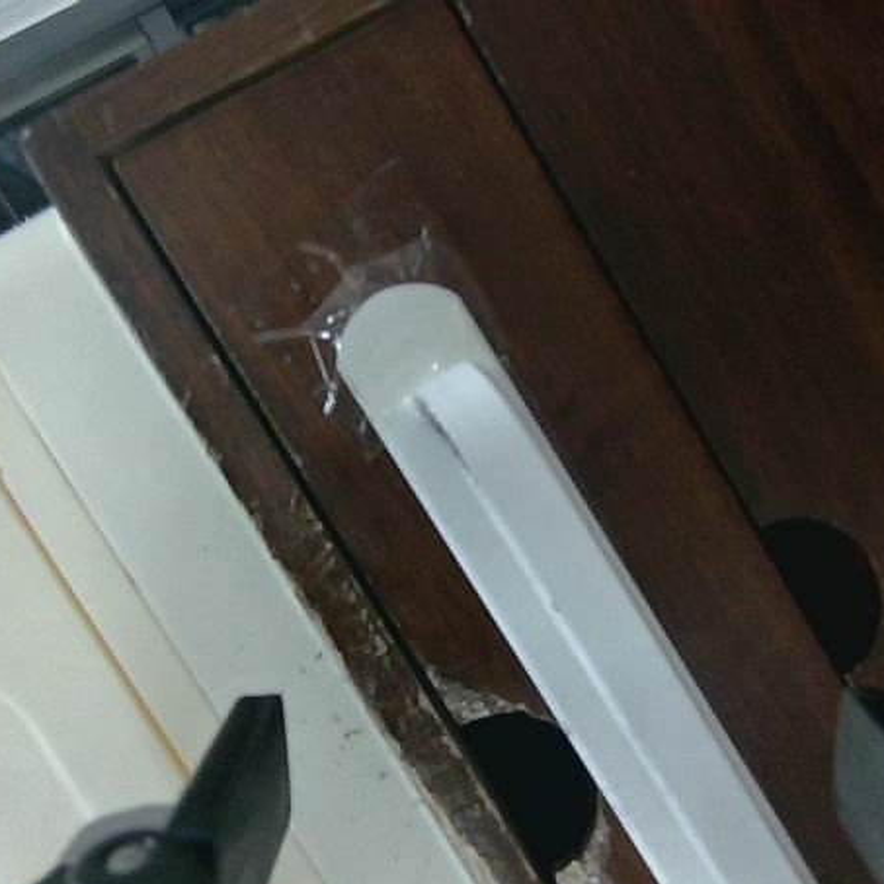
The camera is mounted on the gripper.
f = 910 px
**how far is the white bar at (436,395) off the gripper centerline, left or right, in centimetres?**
2.2 to the left

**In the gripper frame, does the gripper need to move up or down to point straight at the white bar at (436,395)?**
up

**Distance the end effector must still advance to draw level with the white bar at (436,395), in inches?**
0.7

